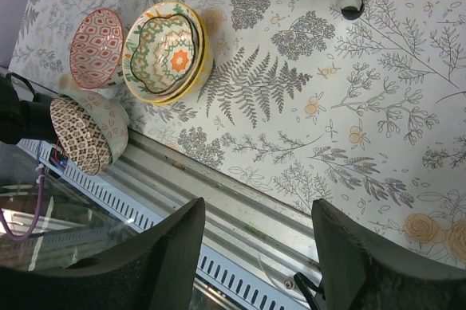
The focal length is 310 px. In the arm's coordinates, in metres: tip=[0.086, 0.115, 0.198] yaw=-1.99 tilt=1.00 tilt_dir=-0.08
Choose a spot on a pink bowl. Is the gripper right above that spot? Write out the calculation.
Pink bowl: at (96, 47)
Where the gripper would land: (345, 173)
Error right in the image ~ -0.361 m
Error up in the image ~ 0.186 m
Image right, in the arm's axes = (cos(yaw), sin(yaw)) = (cos(-1.99), sin(-1.99)) = (-0.407, -0.913)
Image up, in the arm's axes = (-sin(yaw), cos(yaw)) = (0.913, -0.407)
Move = error right * image right + error up * image up = -0.361 * (-0.407, -0.913) + 0.186 * (0.913, -0.407) = (0.317, 0.254) m
New position = tip + move = (0.086, 0.115) + (0.317, 0.254) = (0.403, 0.369) m
Length of the move = sqrt(0.317**2 + 0.254**2) = 0.406 m
Lined up (within 0.02 m)? 0.406 >= 0.02, so no
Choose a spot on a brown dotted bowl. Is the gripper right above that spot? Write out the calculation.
Brown dotted bowl: at (85, 132)
Where the gripper would land: (345, 173)
Error right in the image ~ -0.307 m
Error up in the image ~ 0.049 m
Image right, in the arm's axes = (cos(yaw), sin(yaw)) = (cos(-1.99), sin(-1.99)) = (-0.407, -0.913)
Image up, in the arm's axes = (-sin(yaw), cos(yaw)) = (0.913, -0.407)
Move = error right * image right + error up * image up = -0.307 * (-0.407, -0.913) + 0.049 * (0.913, -0.407) = (0.170, 0.260) m
New position = tip + move = (0.086, 0.115) + (0.170, 0.260) = (0.256, 0.375) m
Length of the move = sqrt(0.170**2 + 0.260**2) = 0.311 m
Lined up (within 0.02 m)? 0.311 >= 0.02, so no
